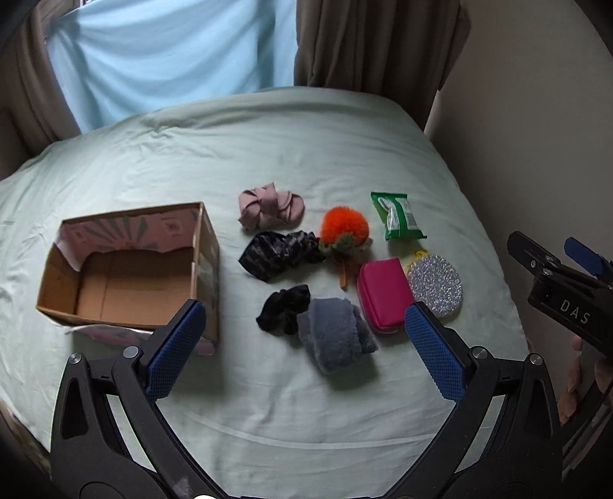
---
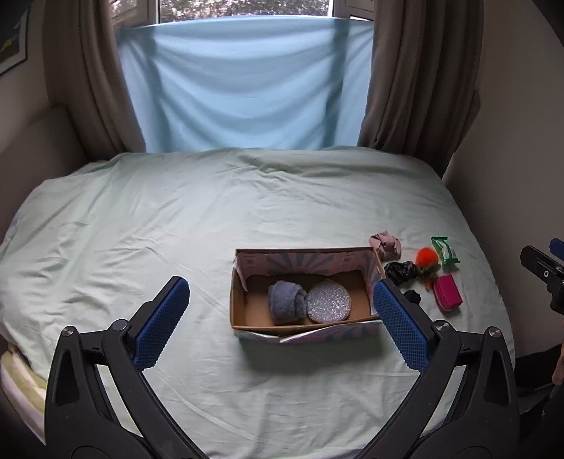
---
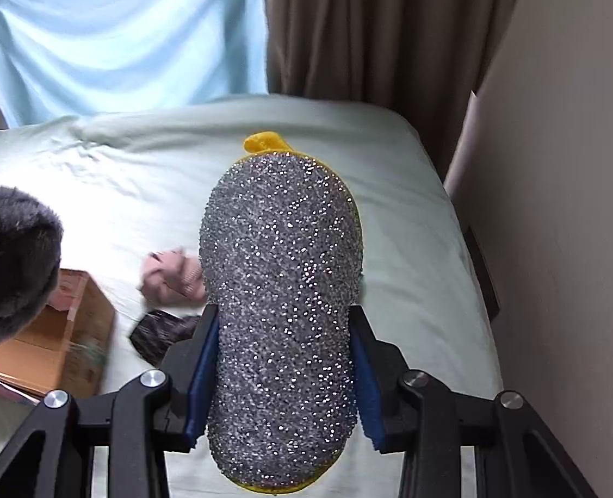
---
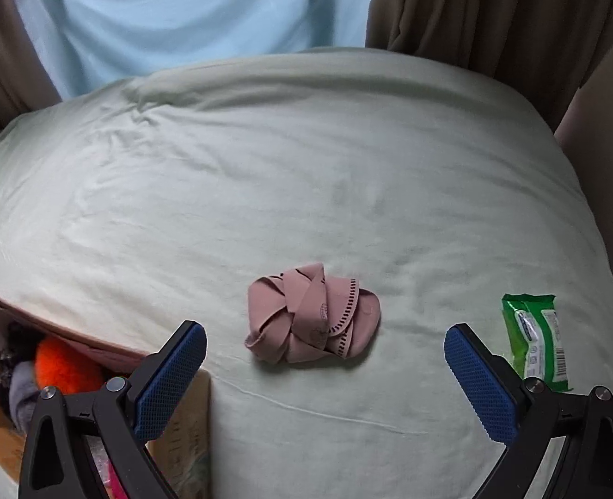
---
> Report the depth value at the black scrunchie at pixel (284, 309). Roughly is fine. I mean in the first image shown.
The estimated depth of the black scrunchie at pixel (284, 309) from the camera is 28cm.
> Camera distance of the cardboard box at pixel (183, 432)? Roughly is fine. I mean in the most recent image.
Measured from the camera, the cardboard box at pixel (183, 432) is 15cm away.
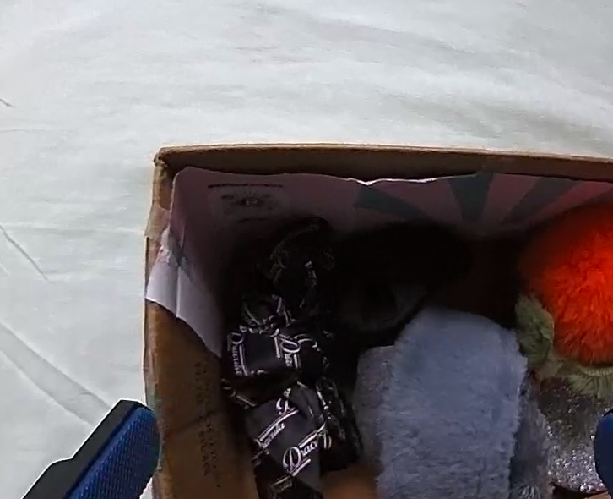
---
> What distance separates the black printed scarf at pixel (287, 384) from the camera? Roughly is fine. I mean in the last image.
The camera depth at the black printed scarf at pixel (287, 384) is 19cm.
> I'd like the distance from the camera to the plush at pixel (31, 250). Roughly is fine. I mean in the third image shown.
From where the picture was taken, the plush at pixel (31, 250) is about 13cm away.
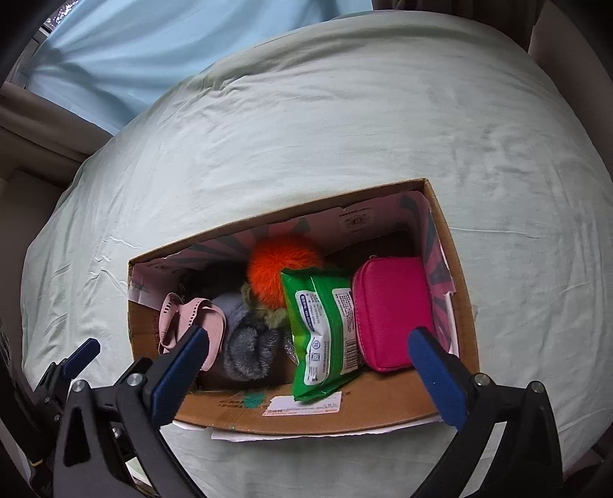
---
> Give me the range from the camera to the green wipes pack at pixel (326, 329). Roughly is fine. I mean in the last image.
The green wipes pack at pixel (326, 329) sits 17cm from the camera.
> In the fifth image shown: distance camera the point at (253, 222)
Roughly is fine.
The point at (253, 222) is at a depth of 20cm.
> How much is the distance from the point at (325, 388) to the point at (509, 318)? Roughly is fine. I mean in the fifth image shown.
A string stretched from the point at (325, 388) to the point at (509, 318) would measure 10cm.
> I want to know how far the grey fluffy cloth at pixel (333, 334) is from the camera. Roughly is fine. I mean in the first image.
Along the camera's viewing axis, the grey fluffy cloth at pixel (333, 334) is 23cm out.
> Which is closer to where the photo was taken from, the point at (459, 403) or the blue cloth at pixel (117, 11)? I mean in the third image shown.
Of the point at (459, 403) and the blue cloth at pixel (117, 11), nearest the camera position is the point at (459, 403).
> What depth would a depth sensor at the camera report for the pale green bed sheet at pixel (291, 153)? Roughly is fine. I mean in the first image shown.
The depth of the pale green bed sheet at pixel (291, 153) is 50cm.
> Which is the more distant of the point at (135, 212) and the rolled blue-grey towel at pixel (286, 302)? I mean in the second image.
Given the point at (135, 212) and the rolled blue-grey towel at pixel (286, 302), the farther one from the lens is the point at (135, 212).
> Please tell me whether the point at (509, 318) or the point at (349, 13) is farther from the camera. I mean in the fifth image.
When the point at (509, 318) and the point at (349, 13) are compared by camera distance, the farther is the point at (349, 13).
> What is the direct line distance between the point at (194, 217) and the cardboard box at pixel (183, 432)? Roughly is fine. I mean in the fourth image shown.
From the point at (194, 217) to the cardboard box at pixel (183, 432) it is 22cm.
